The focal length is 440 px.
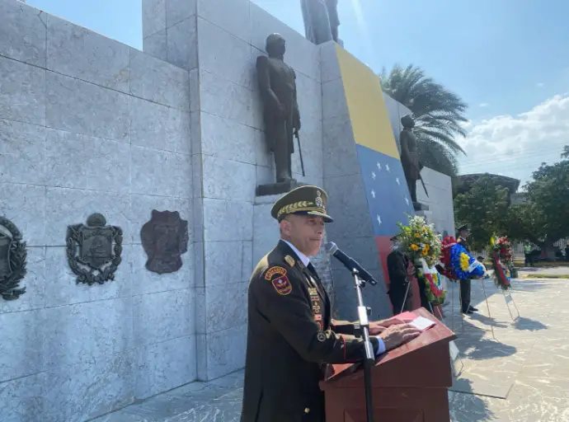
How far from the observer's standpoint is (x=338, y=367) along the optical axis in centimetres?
188

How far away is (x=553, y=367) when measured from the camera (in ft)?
17.8

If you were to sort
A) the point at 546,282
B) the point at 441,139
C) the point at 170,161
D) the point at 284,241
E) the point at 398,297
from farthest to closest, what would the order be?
the point at 441,139 → the point at 546,282 → the point at 398,297 → the point at 170,161 → the point at 284,241

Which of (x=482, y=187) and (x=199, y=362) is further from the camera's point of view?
(x=482, y=187)

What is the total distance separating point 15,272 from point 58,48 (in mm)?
2121

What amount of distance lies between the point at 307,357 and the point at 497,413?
3.33m

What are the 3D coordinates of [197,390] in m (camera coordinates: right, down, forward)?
(-0.97, 2.00, 4.88)

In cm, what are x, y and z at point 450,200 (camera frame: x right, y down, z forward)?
(608, -38, 1602)

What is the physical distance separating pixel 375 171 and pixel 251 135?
300cm

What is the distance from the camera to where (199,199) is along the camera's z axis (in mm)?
5363

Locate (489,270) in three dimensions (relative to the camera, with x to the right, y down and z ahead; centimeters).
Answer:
(755, 220, 1611)

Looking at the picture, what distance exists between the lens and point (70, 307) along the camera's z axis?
4012 millimetres

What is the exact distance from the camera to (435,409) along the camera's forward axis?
5.41 ft

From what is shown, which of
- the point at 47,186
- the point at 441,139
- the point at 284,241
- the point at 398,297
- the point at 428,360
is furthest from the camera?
the point at 441,139

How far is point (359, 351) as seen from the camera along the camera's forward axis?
1.71m

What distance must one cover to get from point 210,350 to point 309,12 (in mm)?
7743

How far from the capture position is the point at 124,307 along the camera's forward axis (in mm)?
4500

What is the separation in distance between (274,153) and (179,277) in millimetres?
2496

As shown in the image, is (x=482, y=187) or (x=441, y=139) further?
(x=482, y=187)

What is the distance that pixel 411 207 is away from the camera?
9.34 metres

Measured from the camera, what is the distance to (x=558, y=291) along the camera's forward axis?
39.8ft

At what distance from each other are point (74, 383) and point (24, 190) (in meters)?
1.79

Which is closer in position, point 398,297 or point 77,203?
point 77,203
